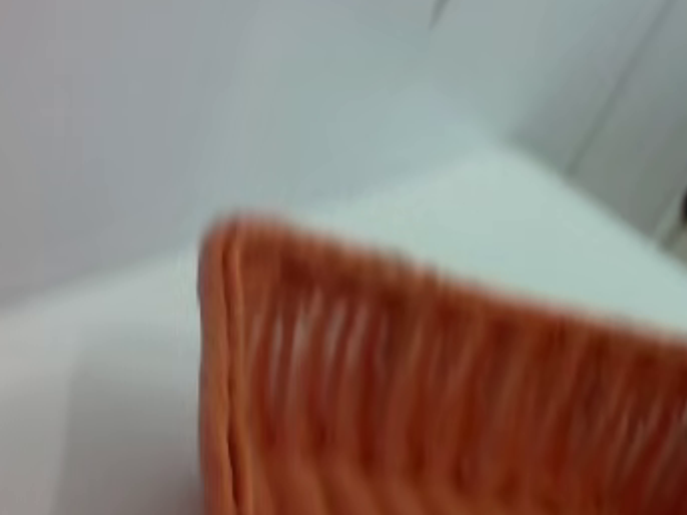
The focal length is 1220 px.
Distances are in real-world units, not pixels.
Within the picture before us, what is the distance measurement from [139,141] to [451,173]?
1.060ft

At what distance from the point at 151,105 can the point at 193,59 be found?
0.088 feet

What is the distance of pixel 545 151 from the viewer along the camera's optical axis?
91.9 centimetres

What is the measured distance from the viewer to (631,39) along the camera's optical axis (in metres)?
0.897

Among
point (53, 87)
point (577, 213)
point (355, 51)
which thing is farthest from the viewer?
point (577, 213)

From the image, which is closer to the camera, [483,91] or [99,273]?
[99,273]

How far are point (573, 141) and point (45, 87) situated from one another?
54.8cm

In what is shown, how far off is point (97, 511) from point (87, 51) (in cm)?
17.9

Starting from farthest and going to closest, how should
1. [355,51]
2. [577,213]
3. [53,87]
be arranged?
[577,213] → [355,51] → [53,87]

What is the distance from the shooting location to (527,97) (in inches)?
32.34

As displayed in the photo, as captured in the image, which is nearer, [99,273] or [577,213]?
[99,273]

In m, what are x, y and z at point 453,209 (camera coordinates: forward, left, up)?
(0.803, -0.073, 0.032)

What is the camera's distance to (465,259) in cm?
75.5

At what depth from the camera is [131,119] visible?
1.735 ft

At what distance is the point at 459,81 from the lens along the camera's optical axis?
0.731 m

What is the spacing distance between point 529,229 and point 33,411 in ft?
1.344

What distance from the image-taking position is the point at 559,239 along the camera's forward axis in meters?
0.833

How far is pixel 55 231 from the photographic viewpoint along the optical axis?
54.6 cm

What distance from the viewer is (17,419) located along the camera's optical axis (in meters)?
0.509

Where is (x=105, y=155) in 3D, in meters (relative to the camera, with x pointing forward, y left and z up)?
(0.533, 0.102, 0.044)

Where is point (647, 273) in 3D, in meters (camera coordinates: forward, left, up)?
(0.846, -0.214, -0.011)

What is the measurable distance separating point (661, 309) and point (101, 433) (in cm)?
43.0

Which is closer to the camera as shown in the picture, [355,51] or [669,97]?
[355,51]
